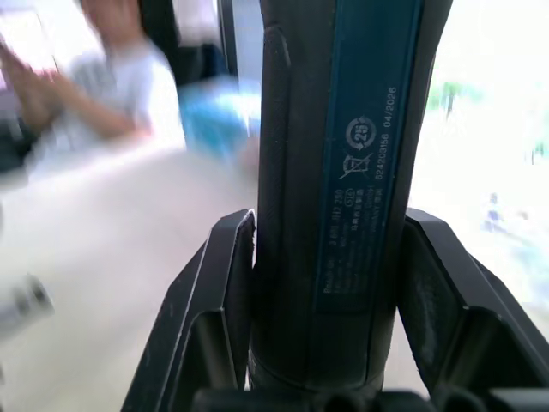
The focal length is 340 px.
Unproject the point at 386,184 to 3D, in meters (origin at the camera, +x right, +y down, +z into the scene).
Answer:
(0.022, -0.004, 0.066)

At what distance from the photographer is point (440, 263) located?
0.063m

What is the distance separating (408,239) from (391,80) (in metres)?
0.034

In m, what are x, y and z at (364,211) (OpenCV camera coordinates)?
(0.018, 0.002, 0.067)

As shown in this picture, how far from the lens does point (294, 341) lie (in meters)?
0.078

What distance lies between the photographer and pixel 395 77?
61 millimetres

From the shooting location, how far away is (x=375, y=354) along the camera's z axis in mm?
81

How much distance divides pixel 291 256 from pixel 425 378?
3.7cm

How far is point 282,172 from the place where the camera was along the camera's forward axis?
0.223ft

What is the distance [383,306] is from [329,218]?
2.7 centimetres

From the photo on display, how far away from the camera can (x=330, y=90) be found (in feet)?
0.200

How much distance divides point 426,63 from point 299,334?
0.062 meters

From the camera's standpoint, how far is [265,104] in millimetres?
68

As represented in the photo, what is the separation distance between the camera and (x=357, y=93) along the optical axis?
0.200 feet

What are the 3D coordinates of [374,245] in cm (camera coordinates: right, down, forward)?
(2.1, 0.9, 7.0)

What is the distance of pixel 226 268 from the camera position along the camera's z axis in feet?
0.215

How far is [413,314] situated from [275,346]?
3.3 centimetres

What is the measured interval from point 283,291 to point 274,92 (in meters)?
0.043
